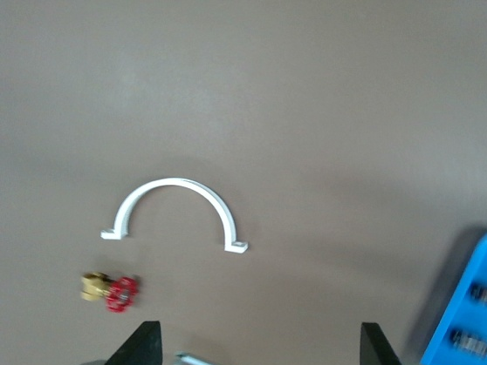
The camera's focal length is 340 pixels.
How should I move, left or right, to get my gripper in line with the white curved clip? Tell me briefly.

Compared with the jaws, the white curved clip is off to the left.

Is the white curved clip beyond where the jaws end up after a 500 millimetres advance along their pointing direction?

No.

